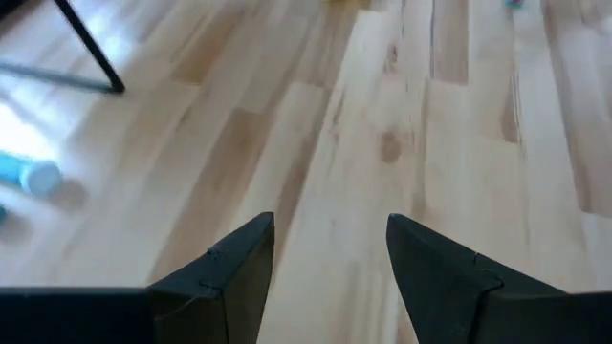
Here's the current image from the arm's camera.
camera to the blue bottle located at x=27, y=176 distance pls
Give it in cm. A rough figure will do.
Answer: 23 centimetres.
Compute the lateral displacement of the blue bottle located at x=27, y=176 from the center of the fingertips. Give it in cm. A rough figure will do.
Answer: Left by 22 centimetres.
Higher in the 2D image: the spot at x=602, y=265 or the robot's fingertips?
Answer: The robot's fingertips.
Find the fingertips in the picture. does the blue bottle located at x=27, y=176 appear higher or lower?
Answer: Higher.
